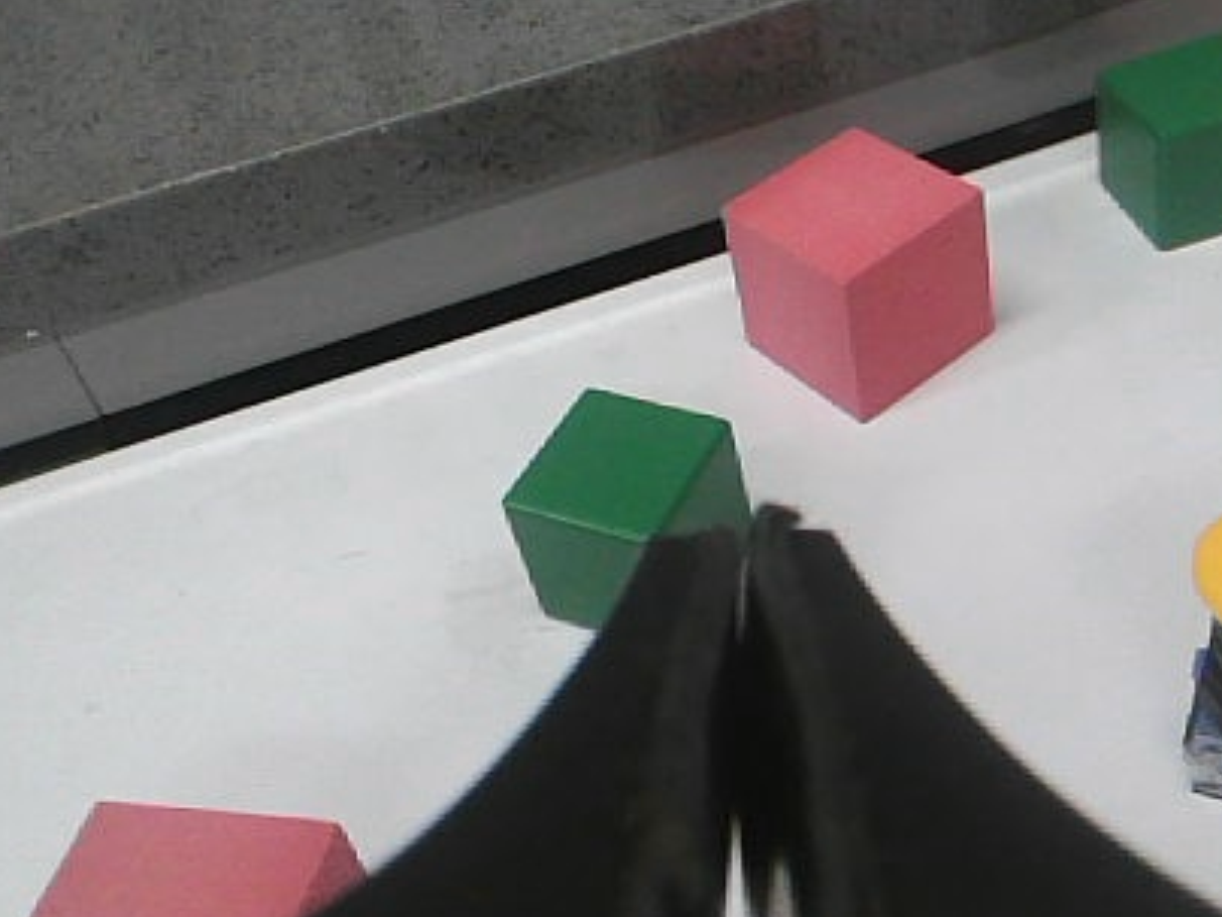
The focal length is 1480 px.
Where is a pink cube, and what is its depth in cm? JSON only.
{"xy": [860, 249], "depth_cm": 45.4}
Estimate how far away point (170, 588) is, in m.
0.475
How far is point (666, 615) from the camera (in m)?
0.105
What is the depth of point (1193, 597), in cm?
40.9
